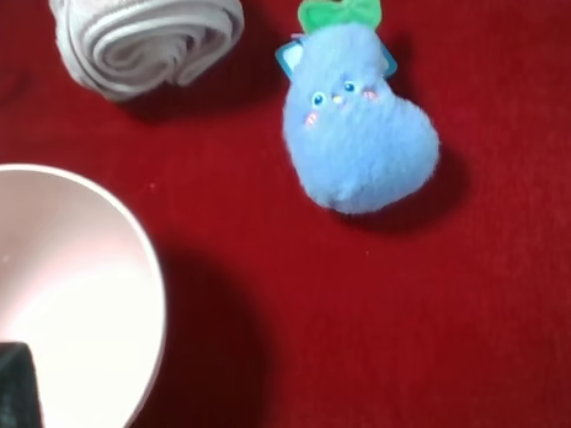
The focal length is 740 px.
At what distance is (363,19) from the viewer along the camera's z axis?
0.40 metres

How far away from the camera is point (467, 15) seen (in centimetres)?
44.4

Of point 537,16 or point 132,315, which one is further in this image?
point 537,16

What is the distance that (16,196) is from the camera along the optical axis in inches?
14.52

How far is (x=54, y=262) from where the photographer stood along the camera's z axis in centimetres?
39.9

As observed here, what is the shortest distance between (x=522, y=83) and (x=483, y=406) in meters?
0.18

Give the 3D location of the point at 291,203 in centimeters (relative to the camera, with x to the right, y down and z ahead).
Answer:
(0.3, -0.6, 41.2)

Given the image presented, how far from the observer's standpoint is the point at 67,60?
398mm

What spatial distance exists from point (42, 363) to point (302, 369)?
0.13 m

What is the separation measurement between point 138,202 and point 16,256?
0.07 m

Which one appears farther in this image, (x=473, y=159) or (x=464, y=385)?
(x=473, y=159)

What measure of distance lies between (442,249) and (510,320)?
50 millimetres

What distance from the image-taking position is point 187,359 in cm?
38.8

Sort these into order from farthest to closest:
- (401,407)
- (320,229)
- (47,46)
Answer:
(47,46) → (320,229) → (401,407)

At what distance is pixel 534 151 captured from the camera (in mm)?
410

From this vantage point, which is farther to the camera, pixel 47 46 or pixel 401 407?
pixel 47 46

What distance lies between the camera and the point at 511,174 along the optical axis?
40.7cm

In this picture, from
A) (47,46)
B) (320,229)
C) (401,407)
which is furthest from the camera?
(47,46)

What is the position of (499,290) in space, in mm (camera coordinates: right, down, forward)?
(111, 40, 385)

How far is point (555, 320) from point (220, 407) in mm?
176

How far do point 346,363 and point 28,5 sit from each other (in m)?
0.30

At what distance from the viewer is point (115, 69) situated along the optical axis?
0.40 meters

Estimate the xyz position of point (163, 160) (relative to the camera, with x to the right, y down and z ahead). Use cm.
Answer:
(-7.0, -3.1, 42.8)
